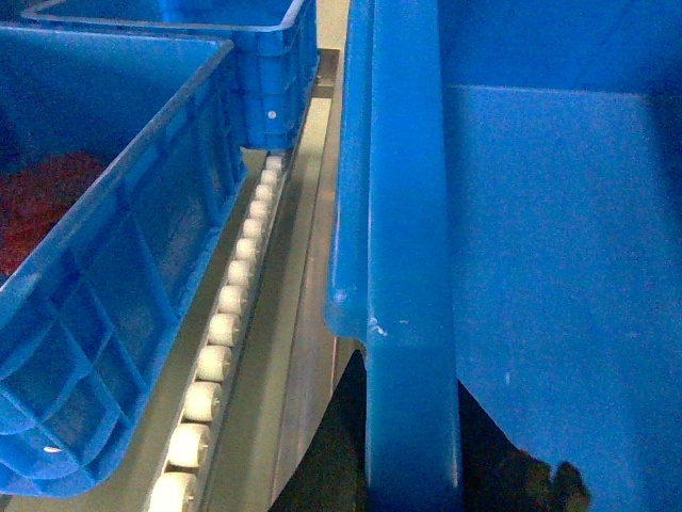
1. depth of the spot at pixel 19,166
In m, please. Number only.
0.550
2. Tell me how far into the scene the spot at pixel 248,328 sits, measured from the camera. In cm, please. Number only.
40.8
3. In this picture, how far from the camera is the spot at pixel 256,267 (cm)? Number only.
46.1
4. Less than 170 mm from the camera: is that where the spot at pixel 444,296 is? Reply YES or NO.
YES
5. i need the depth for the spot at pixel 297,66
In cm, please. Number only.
56.5
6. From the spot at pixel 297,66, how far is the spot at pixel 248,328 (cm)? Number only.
35.9
